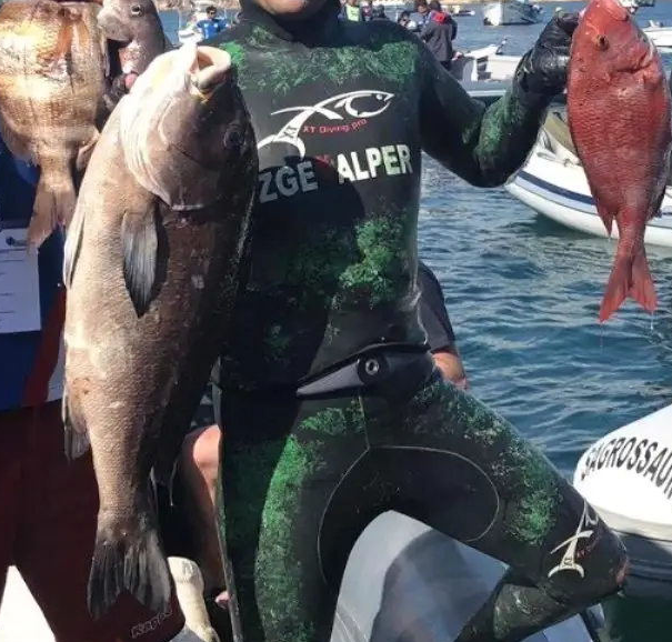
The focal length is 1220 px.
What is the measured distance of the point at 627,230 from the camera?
3.29 meters

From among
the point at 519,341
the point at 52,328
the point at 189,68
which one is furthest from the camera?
the point at 519,341

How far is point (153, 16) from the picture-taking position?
8.46 ft

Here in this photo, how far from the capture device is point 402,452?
3.08 metres

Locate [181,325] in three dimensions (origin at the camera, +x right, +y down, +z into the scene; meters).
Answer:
(-0.34, 0.01, 2.64)

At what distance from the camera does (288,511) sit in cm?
299

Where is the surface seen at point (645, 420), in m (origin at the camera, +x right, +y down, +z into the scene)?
(1.76, 0.57, 7.06)

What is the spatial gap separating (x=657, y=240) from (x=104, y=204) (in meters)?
13.7

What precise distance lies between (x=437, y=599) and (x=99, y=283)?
6.56 ft

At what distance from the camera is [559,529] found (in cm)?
321

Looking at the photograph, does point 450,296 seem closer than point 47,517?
No

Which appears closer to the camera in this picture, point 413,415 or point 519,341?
point 413,415

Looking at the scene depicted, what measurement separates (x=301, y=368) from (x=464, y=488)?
0.54 meters

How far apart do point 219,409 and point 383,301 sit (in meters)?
0.50

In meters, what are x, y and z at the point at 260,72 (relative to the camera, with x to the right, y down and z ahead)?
(-0.19, -0.61, 3.04)

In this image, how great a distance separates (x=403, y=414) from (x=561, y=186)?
1418cm

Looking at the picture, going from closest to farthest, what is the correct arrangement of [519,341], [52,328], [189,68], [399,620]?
[189,68]
[52,328]
[399,620]
[519,341]

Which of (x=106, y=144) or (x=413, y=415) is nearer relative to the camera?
(x=106, y=144)

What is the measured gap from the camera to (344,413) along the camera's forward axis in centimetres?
299

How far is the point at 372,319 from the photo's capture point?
9.95 ft

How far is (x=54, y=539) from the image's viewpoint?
3.04 meters

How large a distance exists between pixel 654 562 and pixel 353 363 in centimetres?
412

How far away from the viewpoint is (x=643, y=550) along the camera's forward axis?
6.59 m
